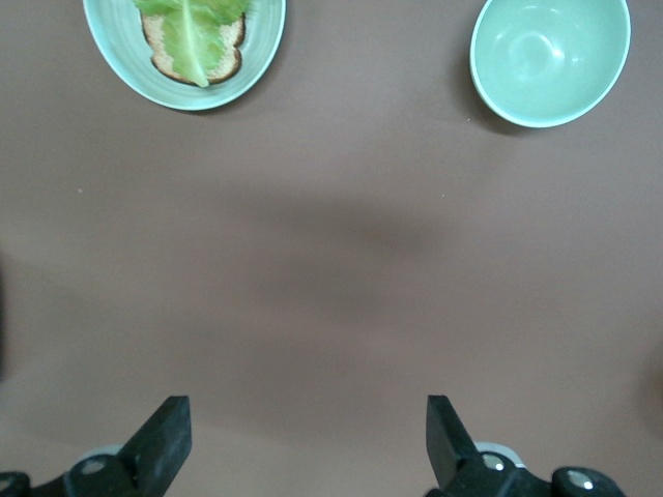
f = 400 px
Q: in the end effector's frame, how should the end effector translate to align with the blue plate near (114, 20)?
21.3 cm left, 27.6 cm up
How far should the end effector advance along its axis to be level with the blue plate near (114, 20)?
26.3 cm
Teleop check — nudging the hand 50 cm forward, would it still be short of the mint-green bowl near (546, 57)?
no
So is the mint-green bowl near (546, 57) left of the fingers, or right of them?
right
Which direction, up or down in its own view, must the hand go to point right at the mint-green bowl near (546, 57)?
up
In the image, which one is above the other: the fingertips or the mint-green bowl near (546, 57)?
the mint-green bowl near (546, 57)
